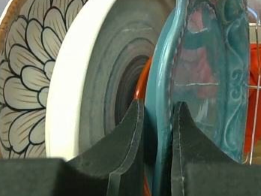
<question>which one is more distant the point at column 61, row 80 or the teal plate at column 211, row 38
[a] the point at column 61, row 80 [b] the teal plate at column 211, row 38</question>
<answer>b</answer>
<question>Tell which is farther away: the floral plate at column 19, row 60 or the white plate at column 106, row 60.
[a] the floral plate [b] the white plate</question>
<answer>a</answer>
<question>Which one is more distant from the lens: the point at column 176, row 113 or the point at column 59, row 23?
[a] the point at column 176, row 113 [b] the point at column 59, row 23</question>
<answer>b</answer>
<question>The point at column 199, row 1 vs the point at column 44, row 86: is the first one farther from the camera?
[a] No [b] Yes</question>
<answer>a</answer>
<question>The point at column 230, row 73 or the point at column 237, row 177, which one's closer?
[a] the point at column 237, row 177 [b] the point at column 230, row 73</question>
<answer>a</answer>
<question>How far is the point at column 199, row 1 from the point at column 44, row 86?
[a] 9 inches [b] 19 inches [c] 5 inches</question>
<answer>c</answer>
